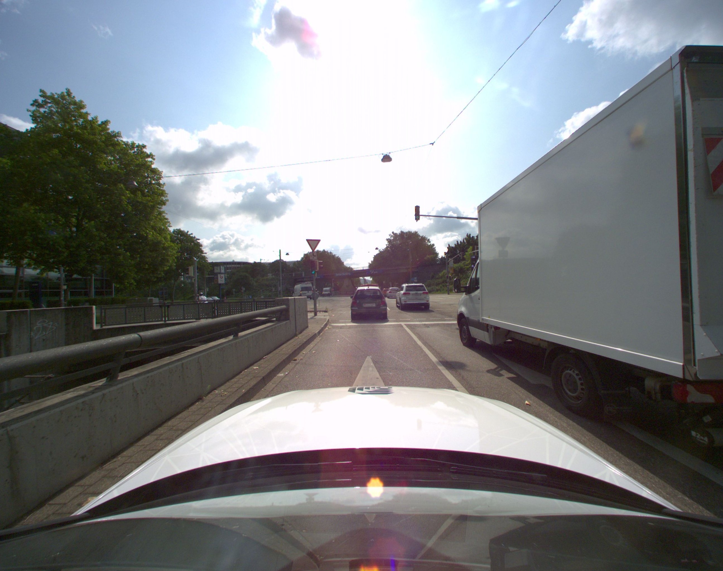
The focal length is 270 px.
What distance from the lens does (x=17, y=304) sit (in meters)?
24.8

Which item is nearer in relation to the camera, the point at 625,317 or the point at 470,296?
the point at 625,317

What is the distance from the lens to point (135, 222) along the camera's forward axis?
75.8ft

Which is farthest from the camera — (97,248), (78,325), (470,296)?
(97,248)

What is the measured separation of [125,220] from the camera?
72.4ft

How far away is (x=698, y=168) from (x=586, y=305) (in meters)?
1.40

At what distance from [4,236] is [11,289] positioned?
27.3 metres

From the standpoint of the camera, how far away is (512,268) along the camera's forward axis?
4135mm

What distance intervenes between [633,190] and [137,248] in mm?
30245

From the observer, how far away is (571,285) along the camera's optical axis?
294 centimetres

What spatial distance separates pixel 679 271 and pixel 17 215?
2856 centimetres

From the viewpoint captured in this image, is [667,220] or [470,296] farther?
[470,296]

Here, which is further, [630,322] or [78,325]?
[78,325]

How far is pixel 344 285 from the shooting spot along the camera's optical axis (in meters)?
76.9

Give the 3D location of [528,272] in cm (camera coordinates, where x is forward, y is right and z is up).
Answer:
(372, 223, 15)

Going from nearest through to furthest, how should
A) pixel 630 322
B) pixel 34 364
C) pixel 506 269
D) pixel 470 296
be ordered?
pixel 630 322 < pixel 506 269 < pixel 470 296 < pixel 34 364

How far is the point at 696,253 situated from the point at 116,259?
95.2 feet

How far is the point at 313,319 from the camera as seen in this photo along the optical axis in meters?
10.3

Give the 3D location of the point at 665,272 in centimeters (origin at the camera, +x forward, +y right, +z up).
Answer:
(231, 256, 10)

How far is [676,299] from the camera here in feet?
7.60

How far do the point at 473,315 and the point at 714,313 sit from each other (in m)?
3.55

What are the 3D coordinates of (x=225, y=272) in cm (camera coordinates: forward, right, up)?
(3729, -1947, 157)

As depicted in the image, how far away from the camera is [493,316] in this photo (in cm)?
480
